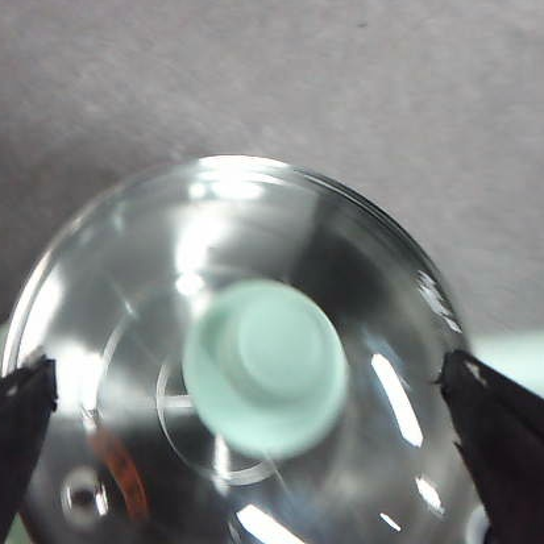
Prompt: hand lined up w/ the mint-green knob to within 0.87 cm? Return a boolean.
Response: false

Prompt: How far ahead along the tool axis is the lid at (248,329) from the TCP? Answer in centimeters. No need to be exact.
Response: 4

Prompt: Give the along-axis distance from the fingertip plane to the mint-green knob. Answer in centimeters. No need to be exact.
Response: 3

